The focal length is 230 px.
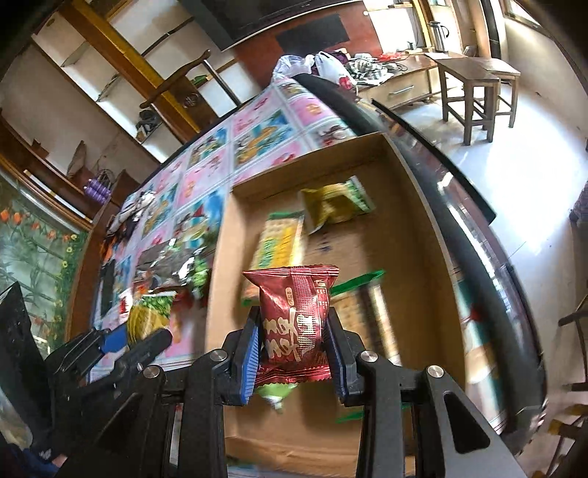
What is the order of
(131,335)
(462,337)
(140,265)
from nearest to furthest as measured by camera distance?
(462,337)
(131,335)
(140,265)

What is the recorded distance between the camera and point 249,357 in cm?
8.3

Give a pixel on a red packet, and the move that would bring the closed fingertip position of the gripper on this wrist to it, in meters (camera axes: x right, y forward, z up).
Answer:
(297,316), offset (0.002, -0.024, 0.007)

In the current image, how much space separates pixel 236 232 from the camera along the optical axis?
27.6cm

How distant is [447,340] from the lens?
125 mm

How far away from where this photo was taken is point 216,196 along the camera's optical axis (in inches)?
14.53

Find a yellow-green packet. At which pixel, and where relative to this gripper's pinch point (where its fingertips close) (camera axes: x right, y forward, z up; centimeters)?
(336,202), offset (4.2, 7.6, 8.4)

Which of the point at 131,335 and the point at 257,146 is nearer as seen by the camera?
the point at 131,335

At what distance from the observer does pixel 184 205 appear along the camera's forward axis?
0.415m

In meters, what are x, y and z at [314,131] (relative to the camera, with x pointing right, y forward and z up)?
(0.038, 0.321, 0.195)

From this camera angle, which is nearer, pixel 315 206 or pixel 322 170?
pixel 315 206

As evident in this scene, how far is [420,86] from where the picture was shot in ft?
3.624

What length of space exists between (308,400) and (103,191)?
1860 millimetres

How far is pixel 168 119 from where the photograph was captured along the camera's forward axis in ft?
3.071

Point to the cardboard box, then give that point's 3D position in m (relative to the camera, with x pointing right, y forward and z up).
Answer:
[422,235], at (0.111, 0.167, 0.015)

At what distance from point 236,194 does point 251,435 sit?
287mm

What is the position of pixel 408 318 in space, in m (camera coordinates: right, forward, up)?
(0.093, 0.155, -0.051)

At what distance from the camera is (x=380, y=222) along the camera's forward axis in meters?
0.202

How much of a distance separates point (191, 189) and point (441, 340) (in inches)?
19.12

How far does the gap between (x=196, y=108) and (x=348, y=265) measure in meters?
1.191
